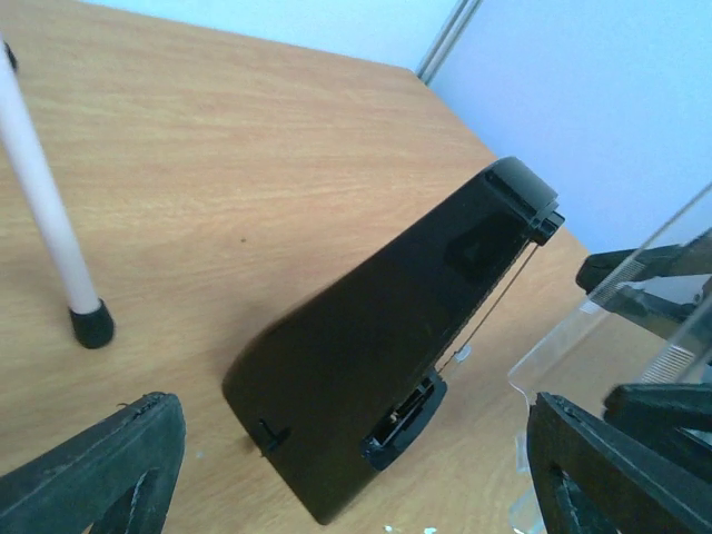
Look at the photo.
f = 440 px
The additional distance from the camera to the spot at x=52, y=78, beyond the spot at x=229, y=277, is 5 centimetres.
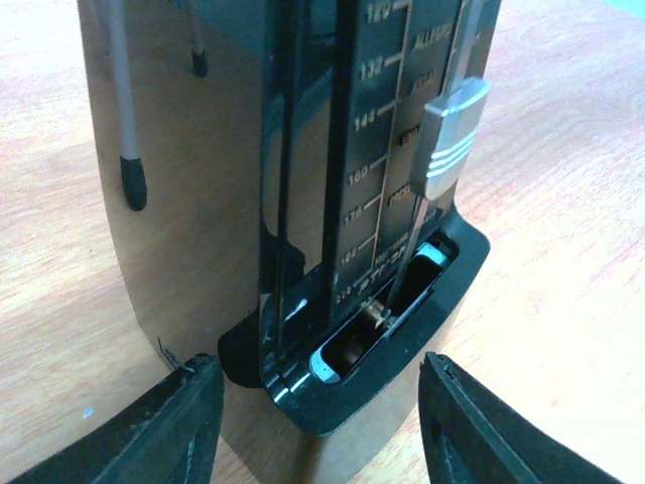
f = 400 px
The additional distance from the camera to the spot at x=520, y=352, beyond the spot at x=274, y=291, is 10 centimetres.
